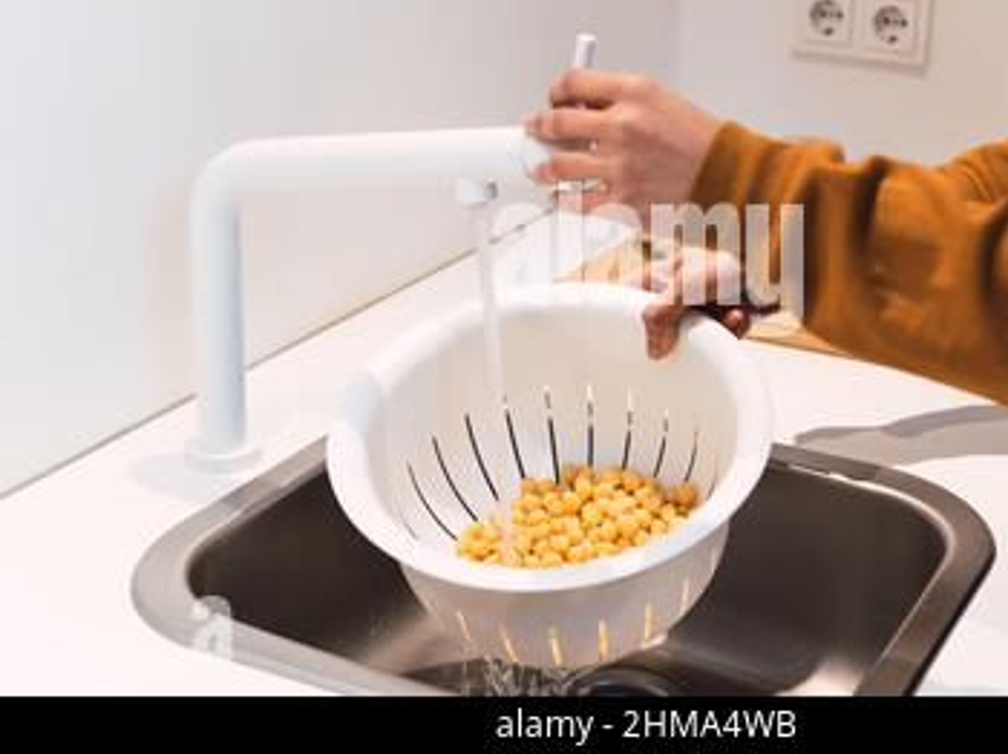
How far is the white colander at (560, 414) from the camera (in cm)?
92.9
